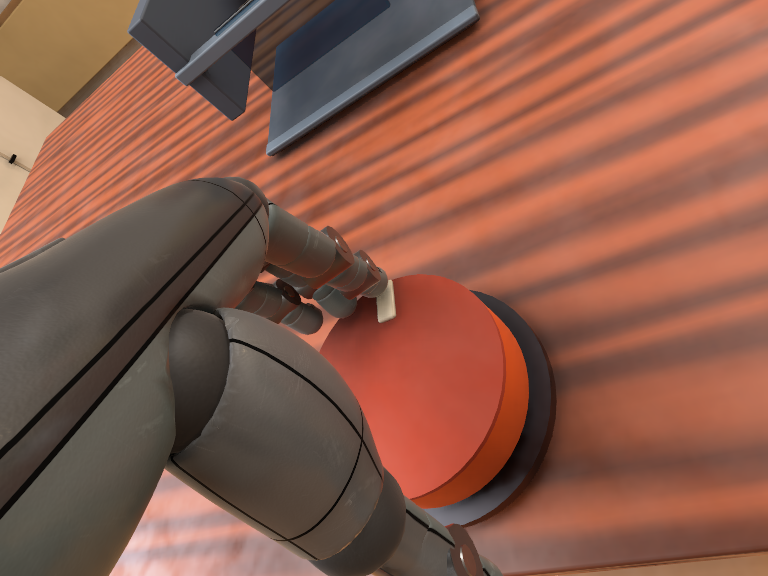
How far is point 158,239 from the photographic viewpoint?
93 millimetres

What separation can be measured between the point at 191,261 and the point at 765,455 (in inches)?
7.83

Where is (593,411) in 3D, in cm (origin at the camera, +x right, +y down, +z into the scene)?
(9.0, 5.3, 20.8)

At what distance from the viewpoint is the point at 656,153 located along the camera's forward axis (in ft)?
0.80

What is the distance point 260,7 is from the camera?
0.35 metres

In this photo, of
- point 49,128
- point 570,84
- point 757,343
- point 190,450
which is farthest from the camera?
point 49,128

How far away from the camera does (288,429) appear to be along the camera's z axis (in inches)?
3.47

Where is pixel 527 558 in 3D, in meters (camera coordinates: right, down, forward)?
(0.059, 0.111, 0.199)

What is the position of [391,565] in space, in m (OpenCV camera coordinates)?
(0.002, 0.068, 0.117)

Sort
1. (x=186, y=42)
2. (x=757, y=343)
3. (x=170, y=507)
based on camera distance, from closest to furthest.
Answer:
(x=757, y=343) → (x=170, y=507) → (x=186, y=42)

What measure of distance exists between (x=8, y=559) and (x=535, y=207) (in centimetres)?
26.3

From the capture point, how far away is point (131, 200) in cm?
64.5

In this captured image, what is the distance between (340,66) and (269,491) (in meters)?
0.43

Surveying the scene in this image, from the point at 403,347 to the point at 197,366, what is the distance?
14.8cm

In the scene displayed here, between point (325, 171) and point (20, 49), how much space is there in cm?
453.2

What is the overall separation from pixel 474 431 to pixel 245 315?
12.2cm

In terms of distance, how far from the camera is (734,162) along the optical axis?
0.22 metres

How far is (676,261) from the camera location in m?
0.21

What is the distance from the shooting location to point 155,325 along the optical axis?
79mm

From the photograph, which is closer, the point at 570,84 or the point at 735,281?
the point at 735,281

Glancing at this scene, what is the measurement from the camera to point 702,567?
2.453ft

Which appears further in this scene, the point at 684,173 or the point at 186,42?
the point at 186,42

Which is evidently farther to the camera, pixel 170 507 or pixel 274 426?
pixel 170 507
